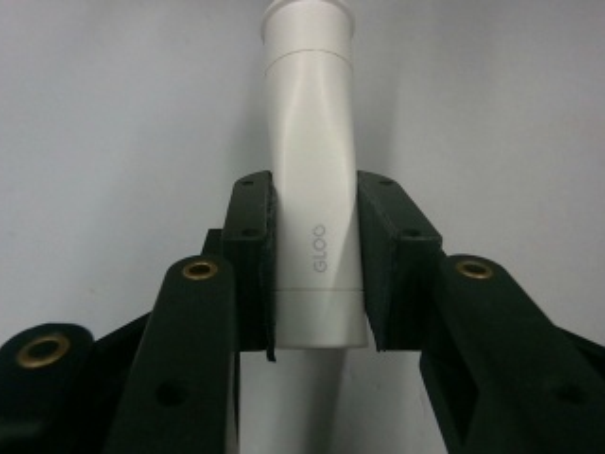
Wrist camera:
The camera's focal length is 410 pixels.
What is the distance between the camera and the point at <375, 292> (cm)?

It's roughly 8.1 cm from the lens.

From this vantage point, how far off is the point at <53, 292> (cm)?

12.1 cm, roughly.

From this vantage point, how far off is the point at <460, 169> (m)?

Depth: 0.139 m.

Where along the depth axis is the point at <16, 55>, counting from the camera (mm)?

167 mm.

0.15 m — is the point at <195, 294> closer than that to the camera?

Yes.

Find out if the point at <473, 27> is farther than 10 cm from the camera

Yes.

